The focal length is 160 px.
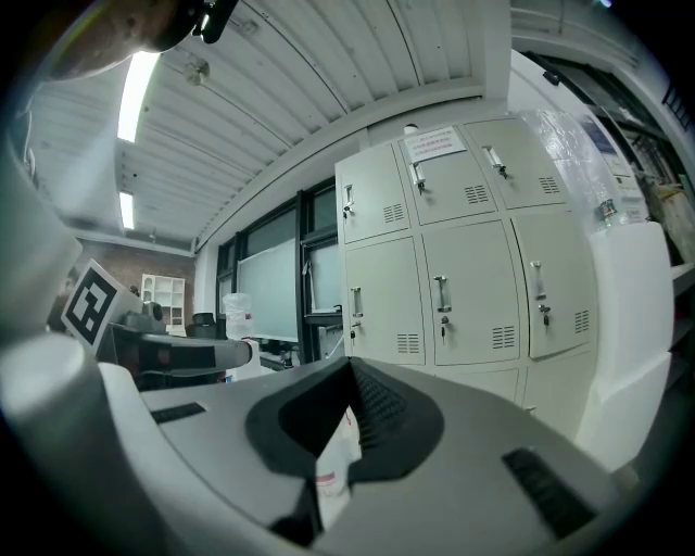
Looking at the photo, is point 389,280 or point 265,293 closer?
point 389,280

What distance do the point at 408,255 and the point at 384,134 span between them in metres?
1.336

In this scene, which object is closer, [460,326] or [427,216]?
[460,326]

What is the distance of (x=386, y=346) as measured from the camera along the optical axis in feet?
1.718

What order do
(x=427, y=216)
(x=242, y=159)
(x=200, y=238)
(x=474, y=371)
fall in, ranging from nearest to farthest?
(x=474, y=371), (x=427, y=216), (x=242, y=159), (x=200, y=238)

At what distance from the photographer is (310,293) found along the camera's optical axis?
67.51 inches

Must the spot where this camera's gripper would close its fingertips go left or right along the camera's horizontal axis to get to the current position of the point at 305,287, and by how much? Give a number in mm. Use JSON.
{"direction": "left", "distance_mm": 470}

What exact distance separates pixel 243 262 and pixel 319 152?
220.4 centimetres

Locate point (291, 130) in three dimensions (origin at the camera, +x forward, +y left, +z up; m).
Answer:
(1.344, 0.625, 1.555)

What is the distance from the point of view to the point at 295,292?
1.697 m

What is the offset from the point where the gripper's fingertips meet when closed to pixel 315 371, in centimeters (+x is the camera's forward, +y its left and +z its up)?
(-2.5, 1.2, 0.1)

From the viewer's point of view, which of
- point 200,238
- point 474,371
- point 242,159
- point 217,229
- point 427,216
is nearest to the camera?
point 474,371

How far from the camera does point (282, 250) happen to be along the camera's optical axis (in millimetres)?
2059

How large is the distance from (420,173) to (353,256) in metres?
0.410

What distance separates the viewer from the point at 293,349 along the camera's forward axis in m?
1.950

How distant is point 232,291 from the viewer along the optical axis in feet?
8.316

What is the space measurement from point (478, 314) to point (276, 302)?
6.880 feet

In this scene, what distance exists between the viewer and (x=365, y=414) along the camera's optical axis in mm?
80

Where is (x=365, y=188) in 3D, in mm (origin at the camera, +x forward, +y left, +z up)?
(632, -62, 369)

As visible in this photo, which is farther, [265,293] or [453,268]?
[265,293]

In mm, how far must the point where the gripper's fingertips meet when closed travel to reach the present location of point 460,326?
467

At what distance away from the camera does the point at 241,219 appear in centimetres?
245.6

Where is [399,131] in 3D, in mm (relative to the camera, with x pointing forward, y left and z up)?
(1084, -408, 1222)

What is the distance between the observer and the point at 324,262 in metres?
1.717

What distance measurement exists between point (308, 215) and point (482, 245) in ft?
6.210

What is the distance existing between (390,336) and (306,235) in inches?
61.42

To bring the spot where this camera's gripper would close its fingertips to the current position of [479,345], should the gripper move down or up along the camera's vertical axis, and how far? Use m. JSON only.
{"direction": "down", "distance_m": 0.147}
